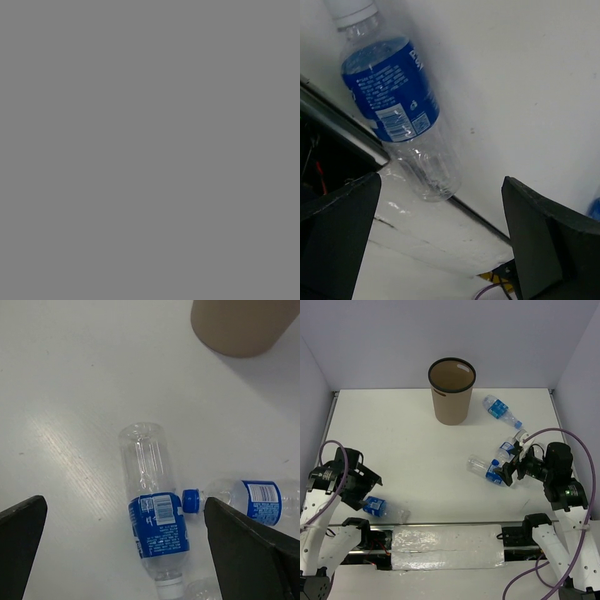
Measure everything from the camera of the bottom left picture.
In the gripper's forward direction, the gap from the tips to the white-capped bottle located at column 157, row 526 measures 6.6 centimetres.
From the hand's current position, the white-capped bottle located at column 157, row 526 is to the right.
